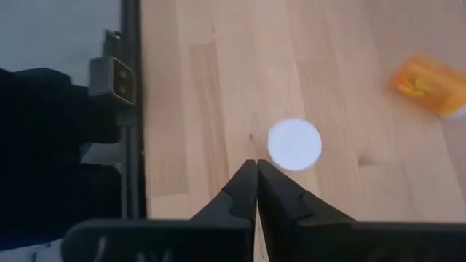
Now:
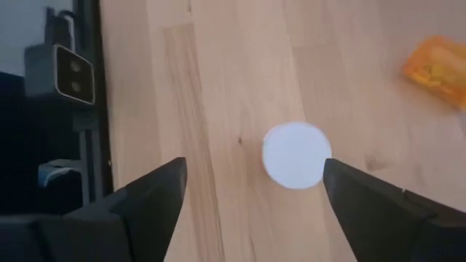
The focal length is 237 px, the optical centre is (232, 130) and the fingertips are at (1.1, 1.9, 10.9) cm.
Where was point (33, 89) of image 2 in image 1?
[95, 90]
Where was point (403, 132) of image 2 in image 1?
[392, 135]
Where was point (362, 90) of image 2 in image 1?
[355, 98]
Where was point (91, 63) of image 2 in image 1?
[133, 72]
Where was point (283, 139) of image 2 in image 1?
[284, 131]
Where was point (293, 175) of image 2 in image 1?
[291, 159]
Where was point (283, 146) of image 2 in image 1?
[283, 137]
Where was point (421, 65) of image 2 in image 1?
[406, 78]
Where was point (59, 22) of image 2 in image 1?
[112, 41]
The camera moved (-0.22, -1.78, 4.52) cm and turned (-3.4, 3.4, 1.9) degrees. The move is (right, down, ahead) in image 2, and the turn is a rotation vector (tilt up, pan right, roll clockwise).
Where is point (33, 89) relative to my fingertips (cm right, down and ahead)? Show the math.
Same point in image 1: (95, 90)
Lens distortion: small
With the camera's turn undone = (95, 90) rotated by (3.4, -3.4, -1.9) degrees = (72, 79)
Disparity in x = 72 - 33 = 39 px
Pixels from centre = 72 - 232 = -160 px
Depth = (focal length * move right - pixels from centre * move ahead) / disparity = (237 * (-0.22) - (-160) * 4.52) / 39 = (-52.14 - (-723.2)) / 39 = 671.06 / 39 = 17.2 cm
Right of the camera ~ -14.6 cm
Down from the camera ~ -3.0 cm
From the fingertips = (right, down, depth) - fingertips = (-14.6, -3.0, 17.2) - (1.1, 1.9, 10.9) = (-15.7, -4.9, 6.3) cm
Between the fingers? no
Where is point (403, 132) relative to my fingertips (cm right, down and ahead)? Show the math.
Same point in image 1: (392, 135)
Lens distortion: small
With the camera's turn undone = (392, 135) rotated by (3.4, -3.4, -1.9) degrees = (372, 116)
Disparity in x = 372 - 403 = -31 px
Pixels from centre = 372 - 232 = 140 px
Depth = (focal length * move right - pixels from centre * move ahead) / disparity = (237 * (-0.22) - 140 * 4.52) / (-31) = (-52.14 - 632.8) / (-31) = -684.94 / (-31) = 22.1 cm
Right of the camera ~ 16.2 cm
Down from the camera ~ 0.2 cm
From the fingertips = (right, down, depth) - fingertips = (16.2, 0.2, 22.1) - (1.1, 1.9, 10.9) = (15.1, -1.7, 11.2) cm
Between the fingers? no
